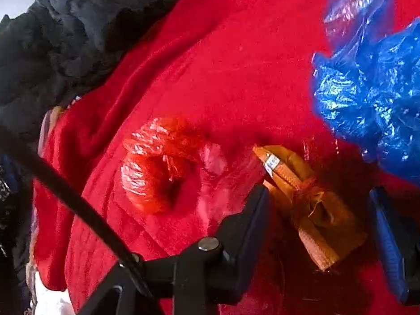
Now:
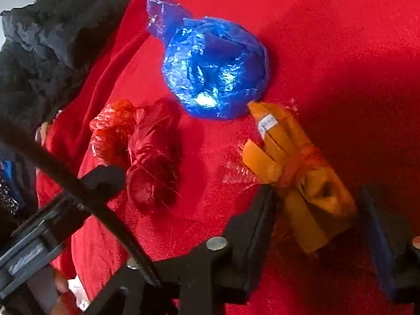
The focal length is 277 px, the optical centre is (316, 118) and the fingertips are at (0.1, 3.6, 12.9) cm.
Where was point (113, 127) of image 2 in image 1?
[161, 155]
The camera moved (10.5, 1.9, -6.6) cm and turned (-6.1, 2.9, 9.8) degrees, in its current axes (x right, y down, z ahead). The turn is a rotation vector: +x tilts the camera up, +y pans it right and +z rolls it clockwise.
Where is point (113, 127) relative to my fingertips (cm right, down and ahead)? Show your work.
Same point in image 1: (161, 155)
Lens distortion: too large to triangulate
Estimated depth ≈ 24.8 cm
Right of the camera ≈ -22.7 cm
Down from the camera ≈ 1.0 cm
From the fingertips = (right, down, depth) − fingertips = (-22.7, 1.0, 24.8) − (0.1, 3.6, 12.9) = (-22.8, -2.6, 11.9) cm
Would the fingertips close on that exact spot? no
